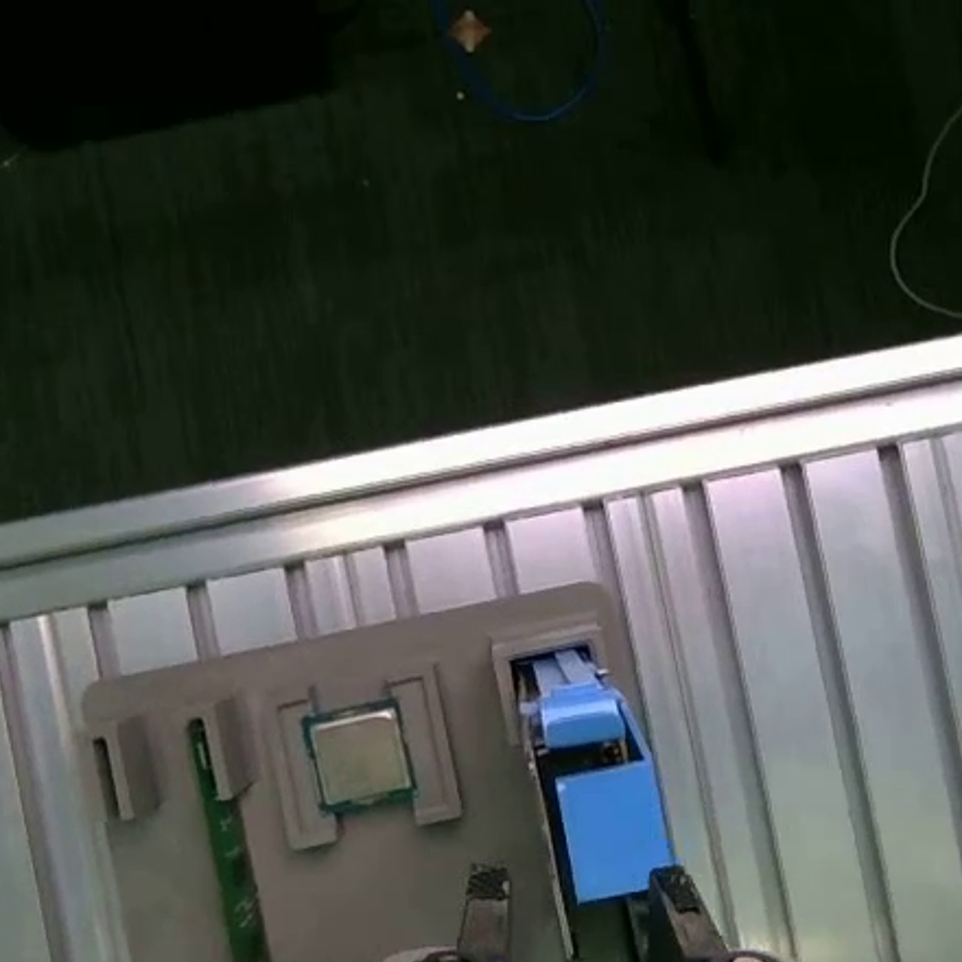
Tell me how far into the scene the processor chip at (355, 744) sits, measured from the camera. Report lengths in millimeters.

about 314 mm

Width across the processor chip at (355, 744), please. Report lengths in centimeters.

about 3.3 cm

